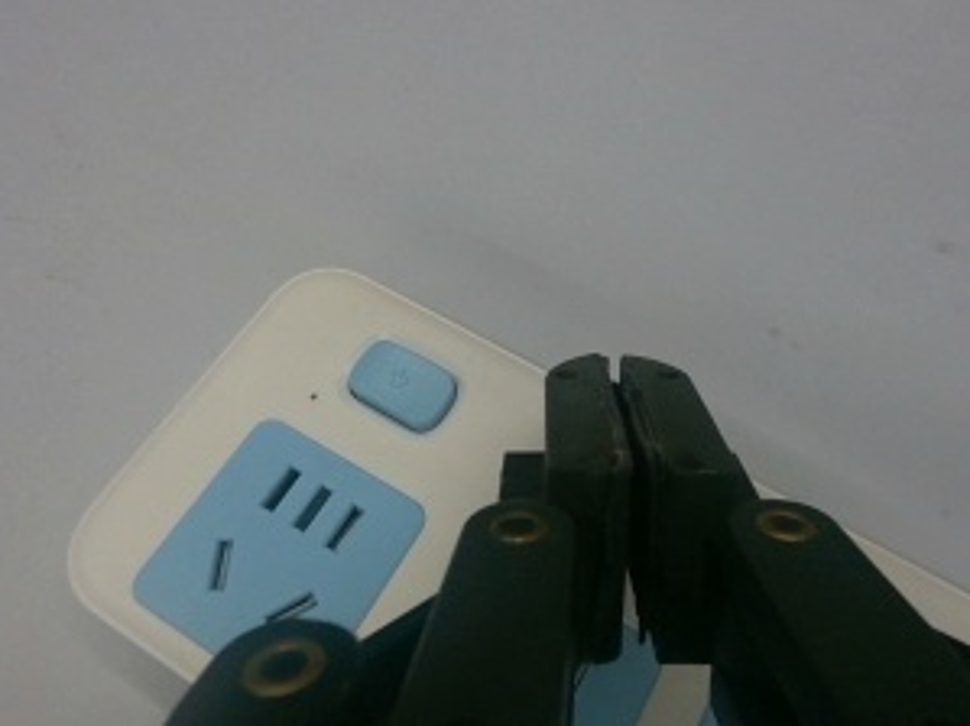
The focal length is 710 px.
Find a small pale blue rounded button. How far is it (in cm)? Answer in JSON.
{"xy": [400, 384], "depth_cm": 12.0}
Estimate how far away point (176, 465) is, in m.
0.12
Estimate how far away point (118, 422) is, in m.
0.15
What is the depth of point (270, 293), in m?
0.16
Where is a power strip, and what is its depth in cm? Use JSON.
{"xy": [287, 507], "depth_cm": 11.2}
